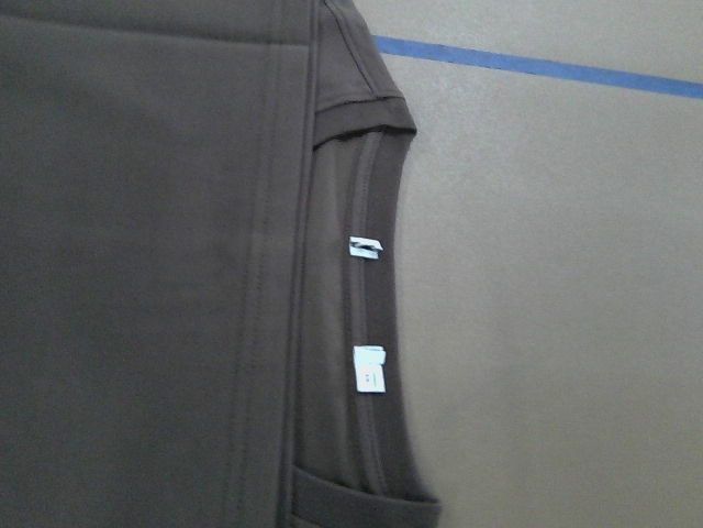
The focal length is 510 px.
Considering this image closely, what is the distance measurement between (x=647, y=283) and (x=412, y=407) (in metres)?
0.131

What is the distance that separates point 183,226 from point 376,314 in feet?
0.312

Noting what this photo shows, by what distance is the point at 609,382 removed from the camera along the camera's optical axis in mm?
231

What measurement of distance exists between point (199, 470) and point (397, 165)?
0.161 metres

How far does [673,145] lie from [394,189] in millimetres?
155

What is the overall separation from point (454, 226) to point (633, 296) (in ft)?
0.303

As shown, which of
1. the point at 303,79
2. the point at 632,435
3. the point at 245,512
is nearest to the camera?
the point at 245,512

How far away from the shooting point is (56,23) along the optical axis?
0.823ft

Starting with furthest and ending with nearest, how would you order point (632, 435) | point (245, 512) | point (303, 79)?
point (303, 79) > point (632, 435) > point (245, 512)

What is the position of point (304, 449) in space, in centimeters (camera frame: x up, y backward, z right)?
(-7.7, -20.8, -2.0)

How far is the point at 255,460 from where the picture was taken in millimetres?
204

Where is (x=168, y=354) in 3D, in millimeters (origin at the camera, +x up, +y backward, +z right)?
(-39, -213, -77)

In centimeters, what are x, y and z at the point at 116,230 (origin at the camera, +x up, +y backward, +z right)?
(1.4, -22.6, -10.5)

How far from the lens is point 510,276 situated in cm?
24.0

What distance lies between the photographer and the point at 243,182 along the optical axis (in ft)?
0.780

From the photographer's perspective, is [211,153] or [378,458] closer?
[378,458]

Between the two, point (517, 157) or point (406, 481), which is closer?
point (406, 481)

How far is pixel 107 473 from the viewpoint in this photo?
0.651 feet

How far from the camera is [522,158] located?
0.258 meters

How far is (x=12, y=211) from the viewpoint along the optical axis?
22.4 cm

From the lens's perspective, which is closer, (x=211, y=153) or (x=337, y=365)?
(x=337, y=365)

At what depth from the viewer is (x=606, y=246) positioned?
25.0 centimetres

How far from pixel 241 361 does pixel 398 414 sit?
0.070m
